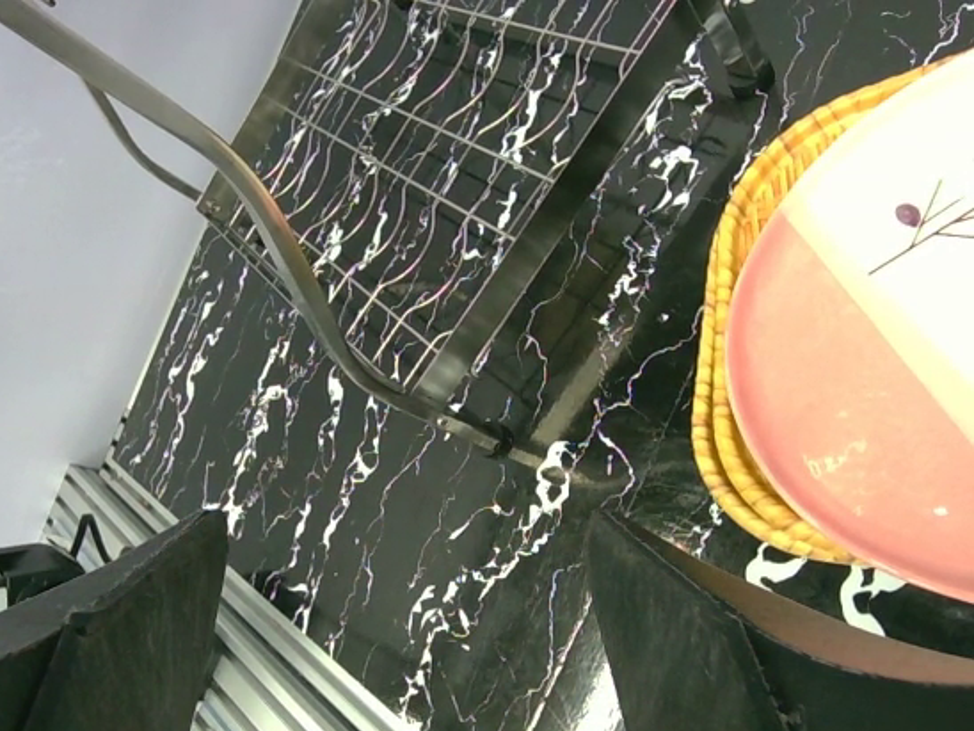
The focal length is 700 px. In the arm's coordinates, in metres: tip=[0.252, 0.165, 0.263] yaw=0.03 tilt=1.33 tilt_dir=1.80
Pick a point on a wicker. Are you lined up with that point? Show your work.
Wicker: pixel (743, 493)
Going straight down, the gripper lands at: (744, 628)
Gap right in the image ≈ 0.024 m
Gap up in the image ≈ 0.046 m
Image right, in the arm's axes = (cos(yaw), sin(yaw)) = (cos(0.03), sin(0.03)) = (1.000, 0.030)
Image up, in the arm's axes = (-sin(yaw), cos(yaw)) = (-0.030, 1.000)
Move = gap right × image right + gap up × image up = 0.024 × (1.000, 0.030) + 0.046 × (-0.030, 1.000) = (0.023, 0.047) m
Target = tip + move = (0.252, 0.165) + (0.023, 0.047) = (0.275, 0.212) m
Length of the move = √(0.023² + 0.047²) = 0.052 m
Lined up (within 0.02 m)? 0.052 ≥ 0.02, so no
